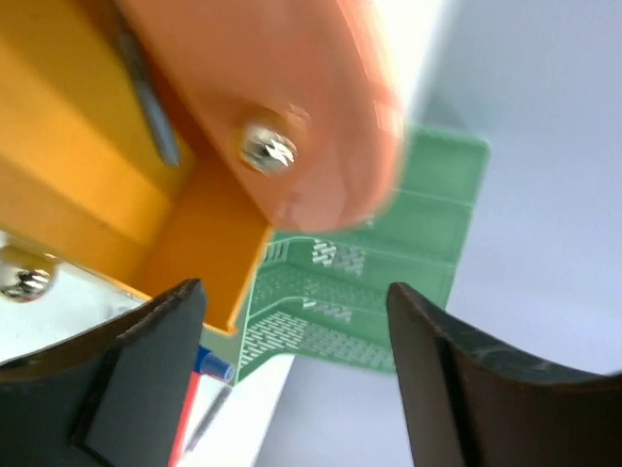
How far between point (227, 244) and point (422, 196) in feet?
1.346

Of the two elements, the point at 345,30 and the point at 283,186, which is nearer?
the point at 345,30

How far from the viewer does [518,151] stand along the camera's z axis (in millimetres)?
561

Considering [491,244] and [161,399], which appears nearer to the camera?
[161,399]

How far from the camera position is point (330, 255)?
669mm

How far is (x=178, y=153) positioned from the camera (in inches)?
10.81

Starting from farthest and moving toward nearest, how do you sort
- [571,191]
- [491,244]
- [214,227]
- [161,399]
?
[491,244], [571,191], [214,227], [161,399]

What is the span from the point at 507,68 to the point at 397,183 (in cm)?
20.9

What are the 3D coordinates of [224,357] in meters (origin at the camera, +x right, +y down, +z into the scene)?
(-0.096, 0.137, 0.457)

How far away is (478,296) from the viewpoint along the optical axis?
92.4cm

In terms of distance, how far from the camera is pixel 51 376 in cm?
6.5

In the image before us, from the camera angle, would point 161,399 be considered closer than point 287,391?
Yes

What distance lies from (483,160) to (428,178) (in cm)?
7.5

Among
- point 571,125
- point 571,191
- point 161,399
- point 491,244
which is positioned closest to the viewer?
point 161,399

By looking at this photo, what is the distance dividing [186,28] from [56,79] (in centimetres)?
9.6

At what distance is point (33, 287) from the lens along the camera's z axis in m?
0.156

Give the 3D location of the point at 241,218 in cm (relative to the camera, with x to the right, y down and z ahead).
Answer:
(-4.4, -1.0, 26.6)

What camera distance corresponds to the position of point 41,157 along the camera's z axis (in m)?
0.198

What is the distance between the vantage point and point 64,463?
69 millimetres

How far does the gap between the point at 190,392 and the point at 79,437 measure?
51.3 cm

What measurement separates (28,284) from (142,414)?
9.0cm

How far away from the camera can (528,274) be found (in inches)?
33.37

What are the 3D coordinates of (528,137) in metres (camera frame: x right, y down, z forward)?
(0.276, -0.122, 0.529)
